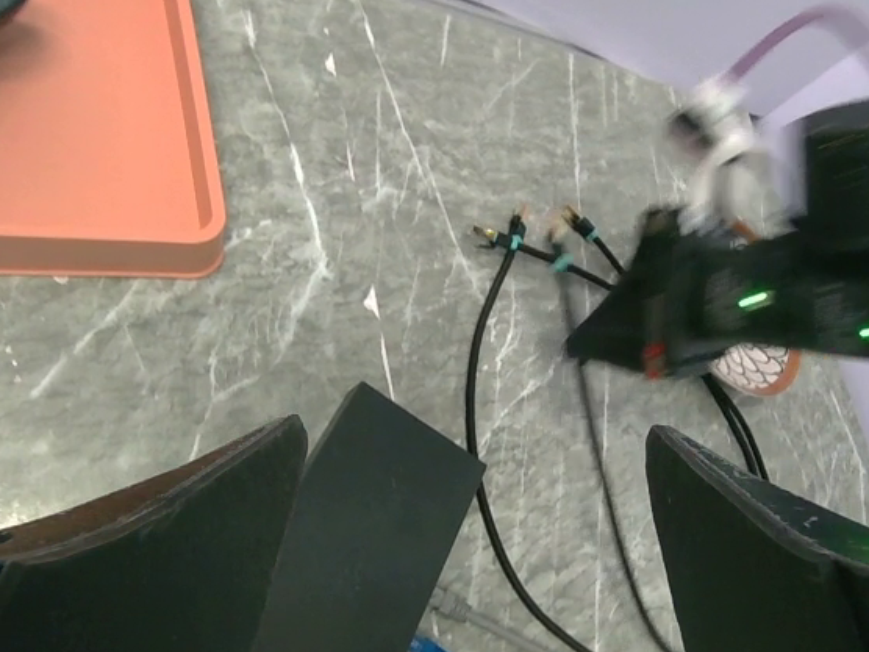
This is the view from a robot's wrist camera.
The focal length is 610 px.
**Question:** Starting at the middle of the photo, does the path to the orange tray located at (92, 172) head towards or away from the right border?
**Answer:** away from

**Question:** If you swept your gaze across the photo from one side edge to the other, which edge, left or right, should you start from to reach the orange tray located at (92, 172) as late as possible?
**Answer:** right

